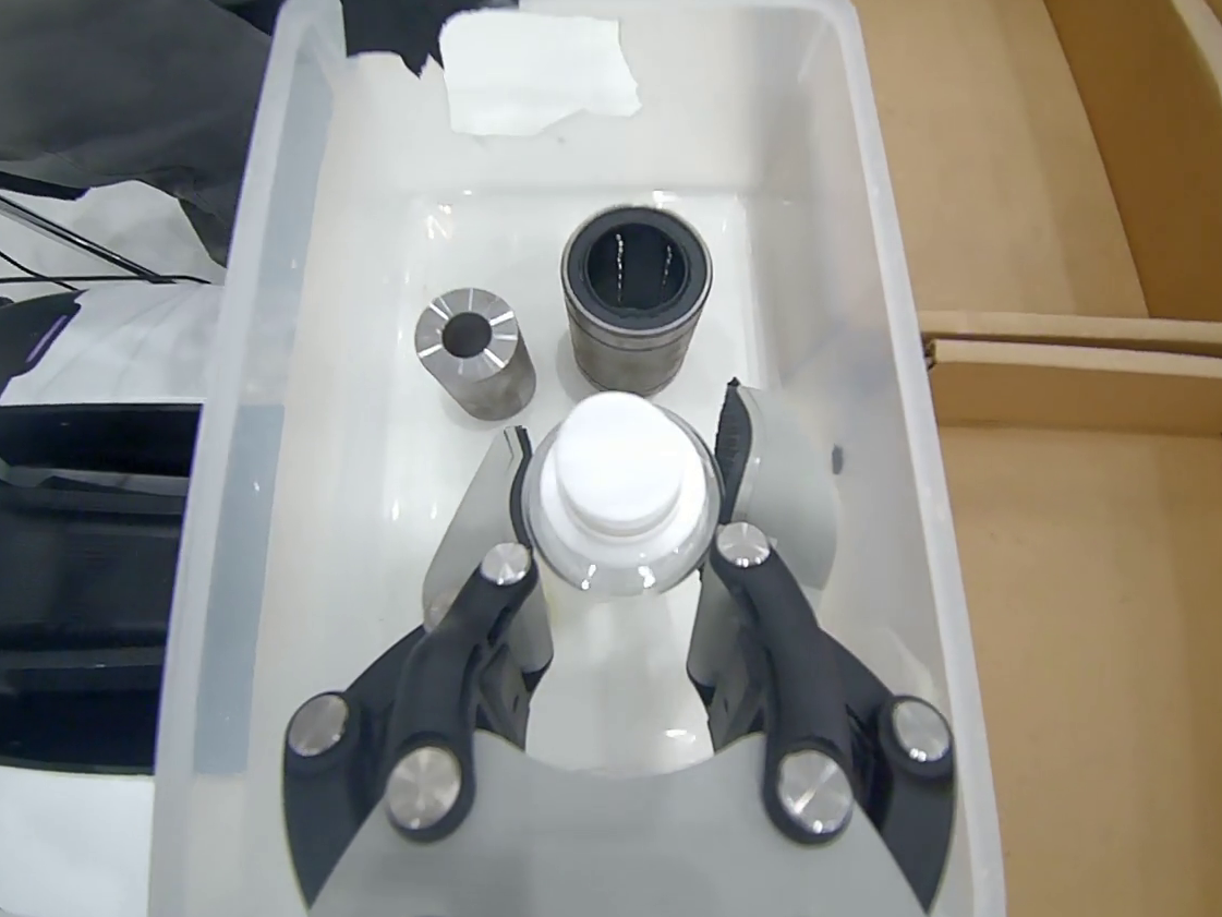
Quick check: width of the white label?
1: 0.8 in 2: 1.2 in 3: 1.7 in 4: 2.5 in

3

In the real world, how long is the white label?
1: 6.9 in 2: 4.4 in 3: 2.8 in

3

Looking at this photo, what's the depth of the white label?
1: 12.5 in 2: 8.0 in 3: 19.5 in

2

